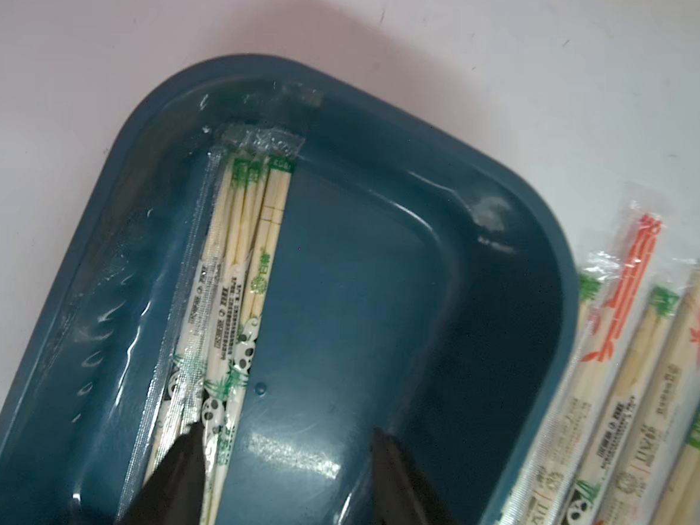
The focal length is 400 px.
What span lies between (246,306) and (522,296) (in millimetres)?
117

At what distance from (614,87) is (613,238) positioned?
6.7cm

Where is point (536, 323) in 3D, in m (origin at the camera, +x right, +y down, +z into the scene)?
(0.064, 0.019, 0.156)

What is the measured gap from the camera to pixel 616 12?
20.2 cm

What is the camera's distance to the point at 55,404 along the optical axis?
0.144 meters

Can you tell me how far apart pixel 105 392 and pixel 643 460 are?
26.3 centimetres

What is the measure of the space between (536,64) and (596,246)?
0.282 ft

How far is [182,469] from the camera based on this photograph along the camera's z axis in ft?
0.255

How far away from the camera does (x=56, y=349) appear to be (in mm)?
128

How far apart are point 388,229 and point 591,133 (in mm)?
104

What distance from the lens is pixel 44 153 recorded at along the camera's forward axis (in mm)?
165

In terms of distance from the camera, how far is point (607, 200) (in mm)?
212

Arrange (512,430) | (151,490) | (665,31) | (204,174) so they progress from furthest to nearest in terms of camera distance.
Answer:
(665,31)
(204,174)
(512,430)
(151,490)

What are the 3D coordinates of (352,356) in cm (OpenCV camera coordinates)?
(-0.1, 4.2, 20.0)

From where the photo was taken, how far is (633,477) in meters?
0.227

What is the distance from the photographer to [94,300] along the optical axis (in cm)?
14.3

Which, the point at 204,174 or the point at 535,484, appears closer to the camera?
the point at 204,174

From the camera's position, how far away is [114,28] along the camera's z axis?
164 mm

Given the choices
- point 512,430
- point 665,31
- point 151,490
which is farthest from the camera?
point 665,31

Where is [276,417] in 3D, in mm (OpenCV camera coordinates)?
(-38, 71, 198)

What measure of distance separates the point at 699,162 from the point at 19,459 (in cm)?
31.6

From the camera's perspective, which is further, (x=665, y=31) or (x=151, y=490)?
(x=665, y=31)

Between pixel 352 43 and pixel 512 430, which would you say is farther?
pixel 352 43
